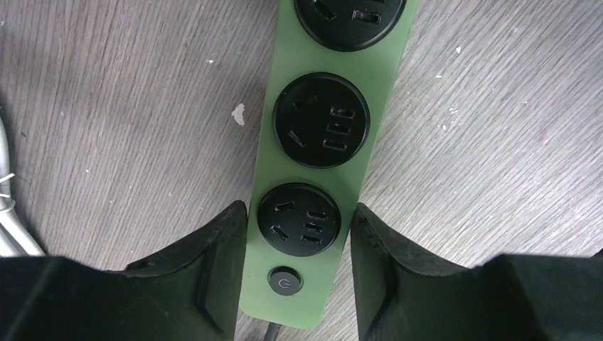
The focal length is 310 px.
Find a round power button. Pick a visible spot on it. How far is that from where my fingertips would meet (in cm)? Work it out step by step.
Where the fingertips would meet: at (296, 209), depth ~ 14.9 cm
Round power button: at (283, 278), depth ~ 14.3 cm
Ahead = object depth - fingertip depth = 14.3 - 14.9 = -0.6 cm
Right of the fingertips ~ -0.6 cm
Down from the fingertips ~ 3.2 cm
Straight-line distance = sqrt(ahead**2 + right**2 + down**2) = sqrt((-0.6)**2 + (-0.6)**2 + 3.2**2) = 3.3 cm
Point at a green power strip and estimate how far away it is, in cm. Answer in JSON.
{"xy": [367, 67], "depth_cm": 10.6}
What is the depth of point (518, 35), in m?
0.123
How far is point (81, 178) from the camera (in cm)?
17.5
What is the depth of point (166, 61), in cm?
14.3
